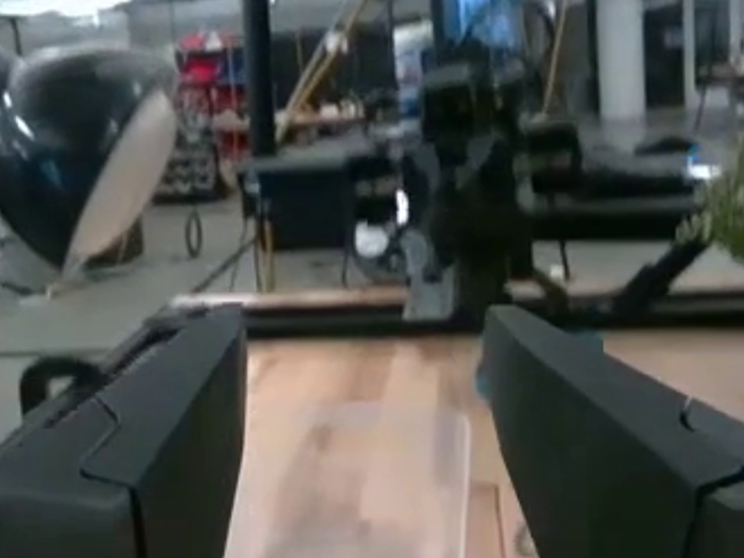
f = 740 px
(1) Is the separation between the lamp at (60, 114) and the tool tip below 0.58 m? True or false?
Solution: true
